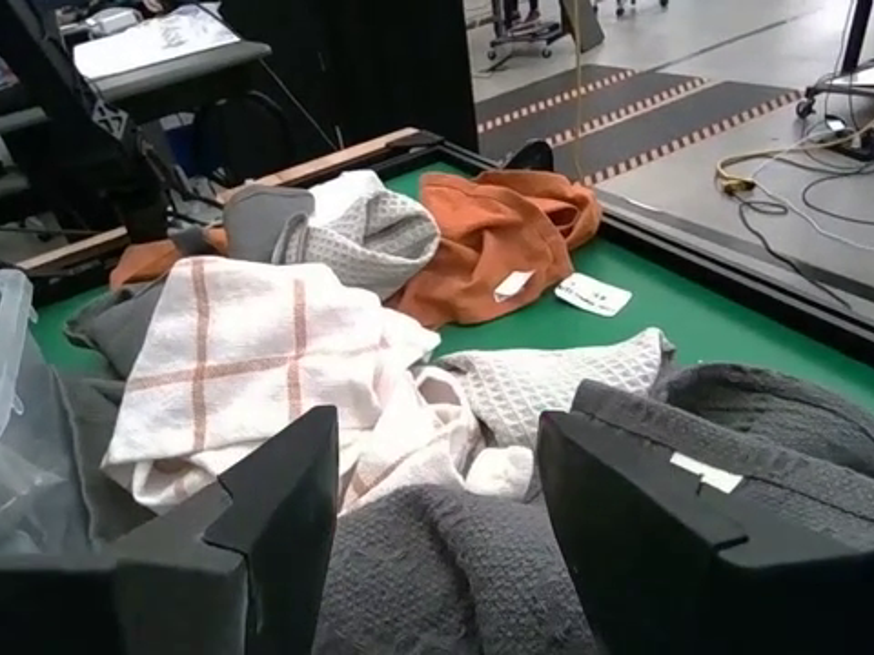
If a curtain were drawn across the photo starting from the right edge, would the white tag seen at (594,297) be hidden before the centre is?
Yes

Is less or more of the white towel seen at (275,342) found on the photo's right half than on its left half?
Less

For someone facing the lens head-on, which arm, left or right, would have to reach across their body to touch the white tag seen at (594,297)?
Right

